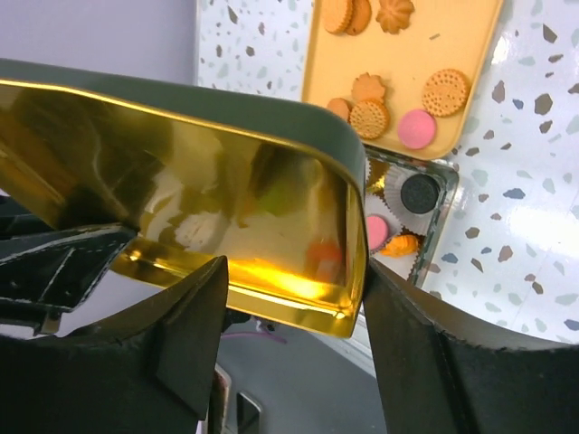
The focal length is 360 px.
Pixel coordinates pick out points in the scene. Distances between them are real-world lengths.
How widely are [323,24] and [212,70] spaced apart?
251 mm

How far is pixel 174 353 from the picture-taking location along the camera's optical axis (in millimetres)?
86

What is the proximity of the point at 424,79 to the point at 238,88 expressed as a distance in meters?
0.311

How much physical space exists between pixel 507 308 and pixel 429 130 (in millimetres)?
218

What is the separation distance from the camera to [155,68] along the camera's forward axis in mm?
633

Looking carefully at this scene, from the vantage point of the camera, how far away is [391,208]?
42.6 cm

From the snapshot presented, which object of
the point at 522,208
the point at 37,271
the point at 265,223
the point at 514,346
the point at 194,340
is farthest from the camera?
the point at 522,208

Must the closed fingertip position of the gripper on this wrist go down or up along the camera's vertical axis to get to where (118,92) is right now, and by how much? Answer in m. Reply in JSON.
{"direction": "up", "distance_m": 0.057}

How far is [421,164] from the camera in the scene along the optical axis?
1.282 feet

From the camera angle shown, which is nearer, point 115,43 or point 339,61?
point 339,61

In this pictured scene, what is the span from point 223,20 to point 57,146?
502mm

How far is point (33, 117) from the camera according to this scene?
5.66 inches

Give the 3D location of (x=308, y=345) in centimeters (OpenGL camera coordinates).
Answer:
(2.1, -21.4, -61.6)

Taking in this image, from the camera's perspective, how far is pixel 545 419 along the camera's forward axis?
45 millimetres

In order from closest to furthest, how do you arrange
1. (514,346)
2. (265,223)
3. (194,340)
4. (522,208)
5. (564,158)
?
(514,346) < (194,340) < (265,223) < (564,158) < (522,208)

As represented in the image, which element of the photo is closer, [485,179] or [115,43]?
[485,179]

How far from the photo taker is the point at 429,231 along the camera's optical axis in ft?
1.251

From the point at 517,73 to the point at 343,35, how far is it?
206 millimetres

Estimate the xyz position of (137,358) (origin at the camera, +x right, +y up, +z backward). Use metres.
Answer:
(-0.030, -0.025, -0.066)

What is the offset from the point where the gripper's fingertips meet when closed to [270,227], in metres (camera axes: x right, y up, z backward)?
(-0.012, 0.015, -0.033)

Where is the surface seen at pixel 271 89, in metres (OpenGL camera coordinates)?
(-0.038, 0.203, -0.539)

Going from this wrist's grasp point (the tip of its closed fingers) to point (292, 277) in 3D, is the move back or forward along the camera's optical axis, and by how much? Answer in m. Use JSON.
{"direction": "forward", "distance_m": 0.071}

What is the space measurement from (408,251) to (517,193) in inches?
5.02

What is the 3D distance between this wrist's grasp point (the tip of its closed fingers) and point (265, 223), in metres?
0.039

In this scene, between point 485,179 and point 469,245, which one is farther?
point 469,245

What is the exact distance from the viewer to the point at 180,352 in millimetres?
90

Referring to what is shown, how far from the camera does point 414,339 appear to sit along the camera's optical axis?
0.083 metres
